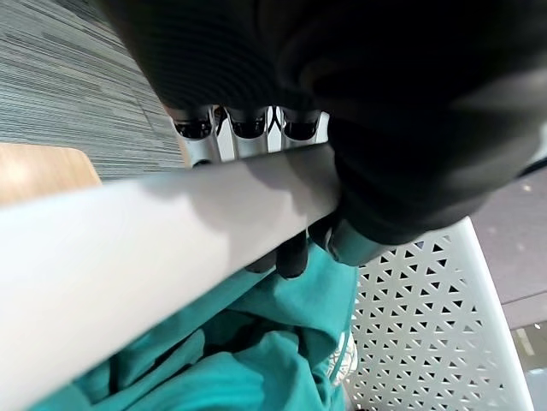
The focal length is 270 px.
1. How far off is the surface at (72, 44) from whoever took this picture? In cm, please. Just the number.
81.0
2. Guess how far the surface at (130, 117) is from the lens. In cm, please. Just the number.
90.1
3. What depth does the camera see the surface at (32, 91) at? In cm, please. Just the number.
66.8
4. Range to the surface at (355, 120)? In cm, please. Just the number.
6.1
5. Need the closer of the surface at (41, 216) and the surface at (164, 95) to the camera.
surface at (41, 216)
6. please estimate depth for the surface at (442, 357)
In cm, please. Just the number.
22.5
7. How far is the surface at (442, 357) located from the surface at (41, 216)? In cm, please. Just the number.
27.7
